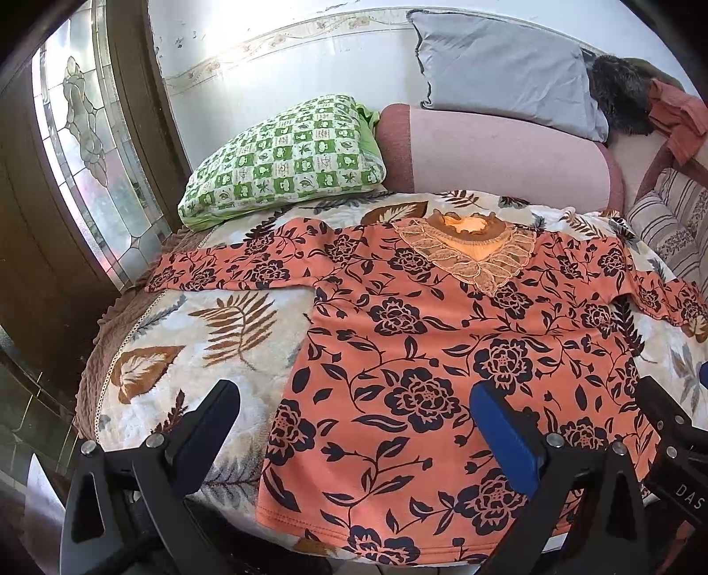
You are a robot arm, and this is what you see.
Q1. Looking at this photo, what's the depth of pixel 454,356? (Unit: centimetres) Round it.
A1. 29 cm

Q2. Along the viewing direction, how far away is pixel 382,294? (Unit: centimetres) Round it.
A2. 39 cm

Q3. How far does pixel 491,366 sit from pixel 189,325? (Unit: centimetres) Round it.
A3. 45 cm

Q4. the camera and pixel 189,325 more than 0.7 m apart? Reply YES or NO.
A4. NO

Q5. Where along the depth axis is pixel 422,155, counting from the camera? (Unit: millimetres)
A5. 617 mm

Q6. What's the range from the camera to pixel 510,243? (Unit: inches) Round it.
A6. 17 in

